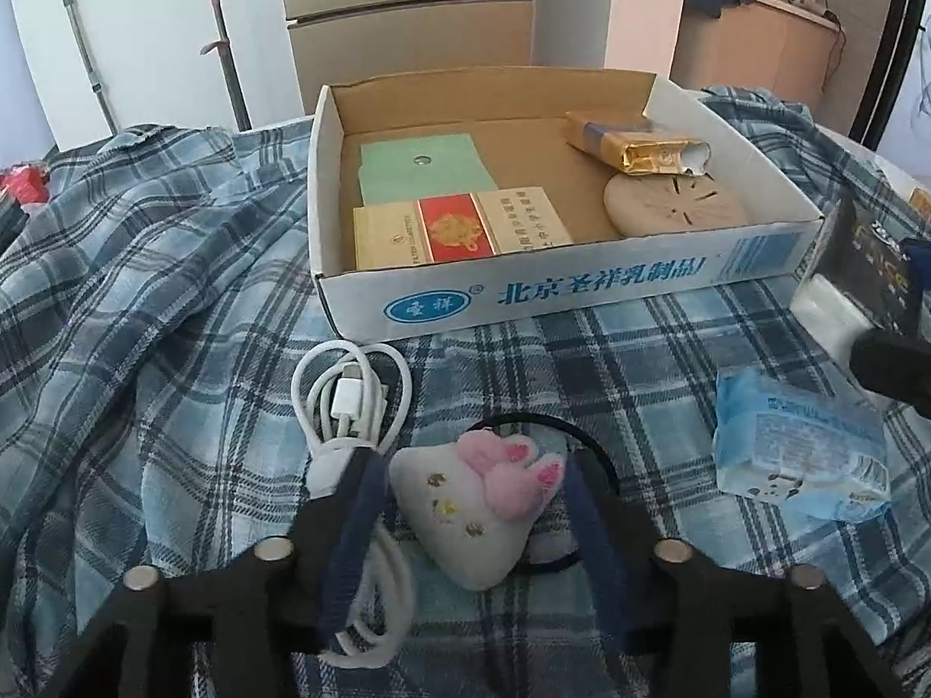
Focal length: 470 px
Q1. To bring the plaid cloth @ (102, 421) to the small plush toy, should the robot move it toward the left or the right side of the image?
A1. right

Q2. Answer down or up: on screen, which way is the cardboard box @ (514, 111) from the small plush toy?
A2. up

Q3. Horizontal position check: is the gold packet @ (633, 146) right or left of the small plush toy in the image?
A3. right

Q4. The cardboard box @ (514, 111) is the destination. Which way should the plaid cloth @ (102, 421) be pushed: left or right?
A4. right

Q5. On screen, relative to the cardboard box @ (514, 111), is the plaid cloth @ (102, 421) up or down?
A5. down

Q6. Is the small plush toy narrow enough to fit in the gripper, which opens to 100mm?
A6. yes

